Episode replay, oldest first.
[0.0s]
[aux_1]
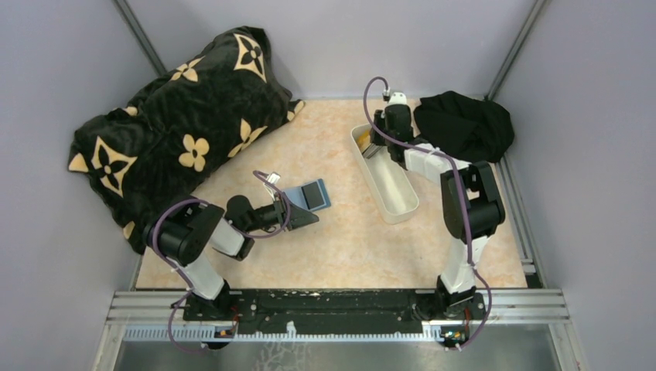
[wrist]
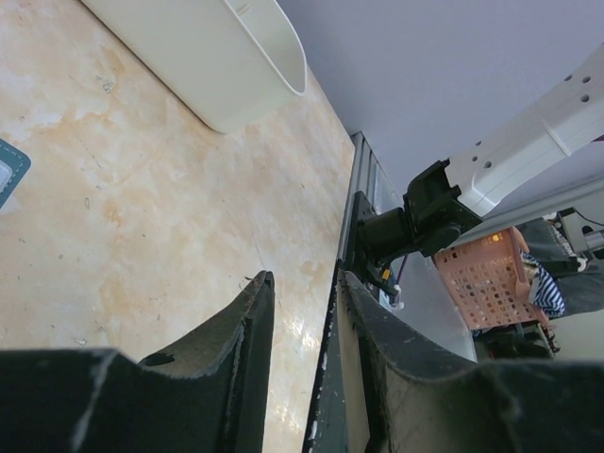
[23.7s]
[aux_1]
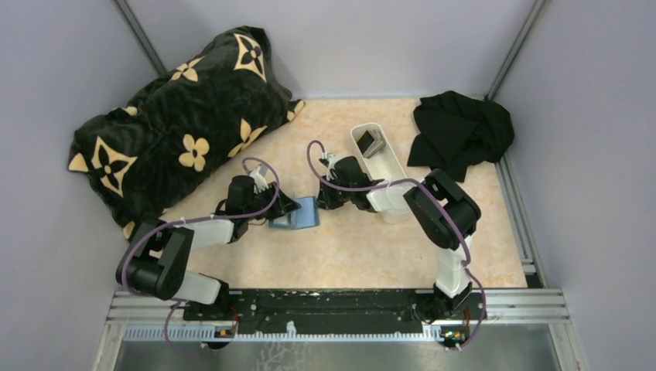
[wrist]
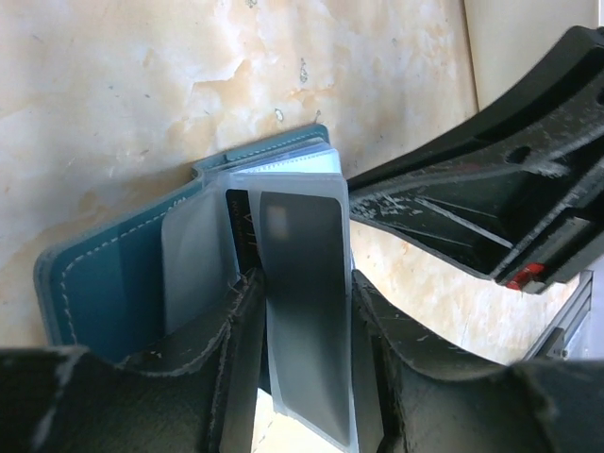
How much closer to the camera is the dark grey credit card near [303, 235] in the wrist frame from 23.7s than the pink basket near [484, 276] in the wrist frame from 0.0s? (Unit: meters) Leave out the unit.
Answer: 0.763
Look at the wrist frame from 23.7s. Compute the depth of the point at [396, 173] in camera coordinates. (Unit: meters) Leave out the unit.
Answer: 0.186
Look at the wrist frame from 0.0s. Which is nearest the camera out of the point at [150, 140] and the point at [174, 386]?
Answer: point at [174, 386]
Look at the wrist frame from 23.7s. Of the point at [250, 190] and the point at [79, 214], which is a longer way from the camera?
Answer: point at [250, 190]
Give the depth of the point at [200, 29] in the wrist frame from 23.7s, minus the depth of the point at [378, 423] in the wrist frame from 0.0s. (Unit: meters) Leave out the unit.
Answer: 0.086
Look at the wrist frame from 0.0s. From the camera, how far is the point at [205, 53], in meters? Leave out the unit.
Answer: 0.282
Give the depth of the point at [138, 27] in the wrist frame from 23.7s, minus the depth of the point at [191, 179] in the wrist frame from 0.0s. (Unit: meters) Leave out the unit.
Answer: -0.162
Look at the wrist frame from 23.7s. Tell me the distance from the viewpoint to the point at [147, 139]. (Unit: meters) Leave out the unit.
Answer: 0.139
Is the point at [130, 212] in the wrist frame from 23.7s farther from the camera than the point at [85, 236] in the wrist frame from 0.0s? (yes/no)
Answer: No
